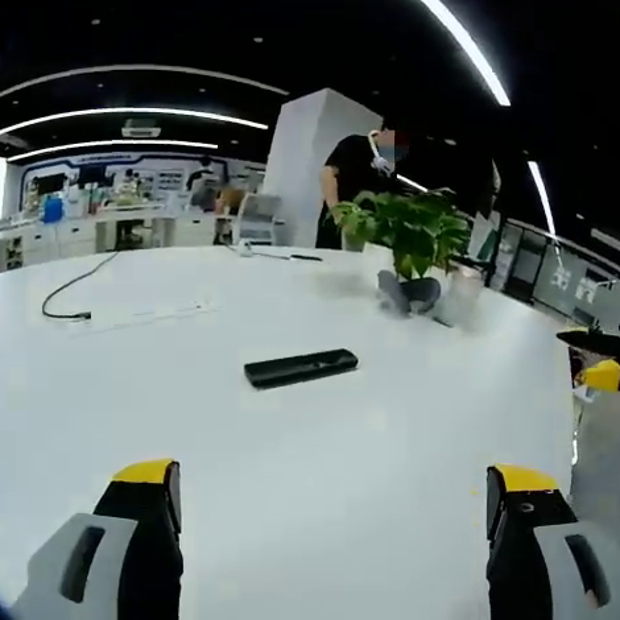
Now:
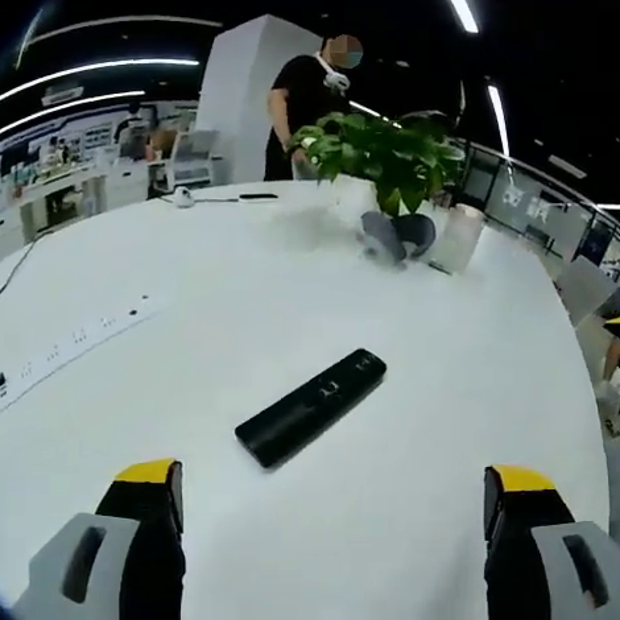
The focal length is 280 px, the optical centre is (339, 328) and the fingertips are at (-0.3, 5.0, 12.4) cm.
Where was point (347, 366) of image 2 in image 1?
[331, 355]
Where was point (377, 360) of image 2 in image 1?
[353, 357]
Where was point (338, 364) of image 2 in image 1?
[325, 353]
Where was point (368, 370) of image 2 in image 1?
[345, 361]
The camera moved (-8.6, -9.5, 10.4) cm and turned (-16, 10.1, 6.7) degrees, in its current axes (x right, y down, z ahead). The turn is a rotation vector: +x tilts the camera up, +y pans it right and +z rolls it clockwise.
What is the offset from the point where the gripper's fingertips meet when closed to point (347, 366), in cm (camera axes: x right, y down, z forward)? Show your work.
Same point in image 1: (331, 355)
Lens distortion: small
Corrected for the turn = (331, 355) rotated by (16, -10.1, -6.7) degrees = (279, 280)
Disparity in y = 280 - 366 = -86 px
Pixels from centre = 280 - 328 = -48 px
Depth = (focal length * move down - pixels from centre * move ahead) / disparity = (280 * (-9.5) - (-48) * 10.4) / (-86) = (-2660 - (-499.2)) / (-86) = -2160.8 / (-86) = 25.1 cm
Right of the camera = (x - centre x) * depth / focal length = (347 - 339) * 25.1 / 280 = 0.7 cm
Down from the camera = (y - centre y) * depth / focal length = (366 - 328) * 25.1 / 280 = 3.4 cm
Offset = (right, down, depth) - fingertips = (0.7, 3.4, 25.1) - (-0.3, 5.0, 12.4) = (1.0, -1.6, 12.7) cm
If I closed now, would that point be between the fingertips? no
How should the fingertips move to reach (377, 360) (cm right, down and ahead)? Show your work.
Same point in image 1: (353, 357)
Lens distortion: small
Corrected for the turn = (353, 357) rotated by (16, -10.1, -6.7) degrees = (302, 279)
Disparity in y = 279 - 360 = -81 px
Pixels from centre = 279 - 328 = -49 px
Depth = (focal length * move down - pixels from centre * move ahead) / disparity = (280 * (-9.5) - (-49) * 10.4) / (-81) = (-2660 - (-509.6)) / (-81) = -2150.4 / (-81) = 26.5 cm
Right of the camera = (x - centre x) * depth / focal length = (377 - 339) * 26.5 / 280 = 3.6 cm
Down from the camera = (y - centre y) * depth / focal length = (360 - 328) * 26.5 / 280 = 3.0 cm
Offset = (right, down, depth) - fingertips = (3.6, 3.0, 26.5) - (-0.3, 5.0, 12.4) = (3.9, -2.0, 14.1) cm
If I closed now, would that point be between the fingertips? no
